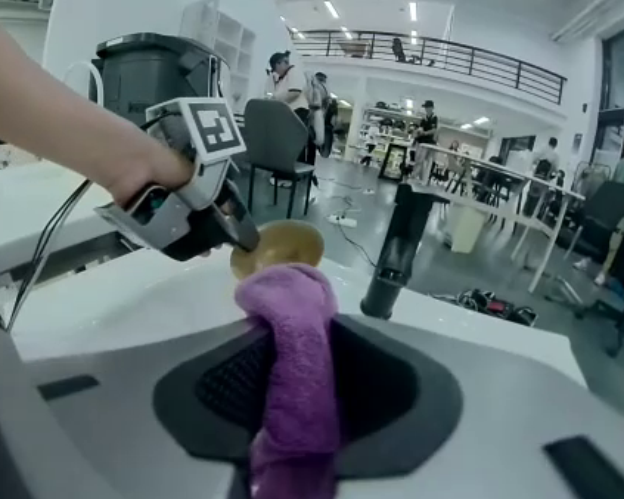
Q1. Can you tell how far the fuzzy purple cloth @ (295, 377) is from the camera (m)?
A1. 0.096 m or so.

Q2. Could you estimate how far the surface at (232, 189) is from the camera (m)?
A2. I'd estimate 0.226 m.

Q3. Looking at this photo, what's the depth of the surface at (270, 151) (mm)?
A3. Somewhere near 1157 mm.

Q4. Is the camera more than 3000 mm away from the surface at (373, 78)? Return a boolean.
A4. true

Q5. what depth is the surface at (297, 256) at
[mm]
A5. I'd say 302 mm.

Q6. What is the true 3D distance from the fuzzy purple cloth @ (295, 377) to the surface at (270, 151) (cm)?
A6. ~124.4 cm

